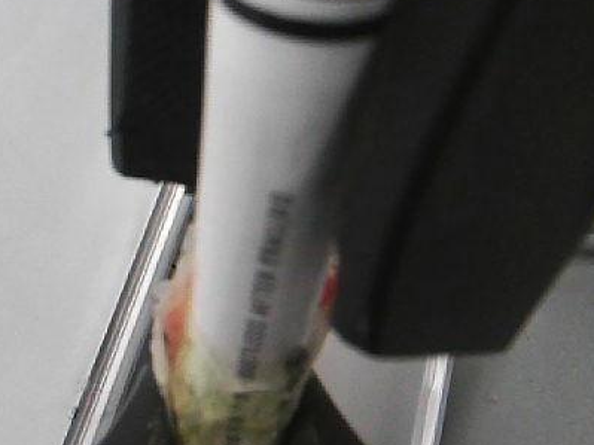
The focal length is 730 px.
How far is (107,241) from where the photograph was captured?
283 mm

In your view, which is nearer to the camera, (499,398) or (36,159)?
(36,159)

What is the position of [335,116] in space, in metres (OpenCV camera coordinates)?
(0.003, -0.008, 0.058)

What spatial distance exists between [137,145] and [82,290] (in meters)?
0.20

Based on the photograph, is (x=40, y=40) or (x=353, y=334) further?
(x=40, y=40)

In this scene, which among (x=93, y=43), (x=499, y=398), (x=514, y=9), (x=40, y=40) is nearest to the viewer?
(x=514, y=9)

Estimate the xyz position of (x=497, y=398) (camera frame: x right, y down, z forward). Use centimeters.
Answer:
(28.2, 24.8, 108.0)

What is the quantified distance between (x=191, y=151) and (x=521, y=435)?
105.3cm

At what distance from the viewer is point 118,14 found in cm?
7.1

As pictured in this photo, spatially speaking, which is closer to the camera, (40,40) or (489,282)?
(489,282)

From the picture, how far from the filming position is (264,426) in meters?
0.09

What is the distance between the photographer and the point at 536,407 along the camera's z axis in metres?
1.05

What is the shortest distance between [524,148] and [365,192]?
14mm

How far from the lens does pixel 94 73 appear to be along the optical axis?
0.27 m

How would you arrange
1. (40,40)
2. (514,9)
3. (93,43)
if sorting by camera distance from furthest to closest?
(93,43), (40,40), (514,9)

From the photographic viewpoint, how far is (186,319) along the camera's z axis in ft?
0.28

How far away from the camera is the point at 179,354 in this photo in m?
0.09

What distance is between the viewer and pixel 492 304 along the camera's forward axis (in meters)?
0.06

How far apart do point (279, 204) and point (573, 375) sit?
1083mm

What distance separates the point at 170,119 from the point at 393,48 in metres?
0.04

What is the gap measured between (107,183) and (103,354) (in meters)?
0.07

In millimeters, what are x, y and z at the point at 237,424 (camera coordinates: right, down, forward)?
(-7, 25, 90)

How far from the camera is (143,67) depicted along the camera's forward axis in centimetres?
7.6
